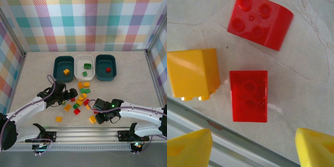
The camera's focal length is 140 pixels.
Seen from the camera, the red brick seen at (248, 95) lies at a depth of one hundred seventeen millimetres.
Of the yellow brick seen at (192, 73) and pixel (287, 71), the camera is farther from pixel (287, 71).
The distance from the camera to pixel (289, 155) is one hundred fifty-eight millimetres.
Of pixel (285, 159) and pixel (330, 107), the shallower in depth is pixel (330, 107).
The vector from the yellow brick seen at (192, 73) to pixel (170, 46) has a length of fifty-one millimetres.
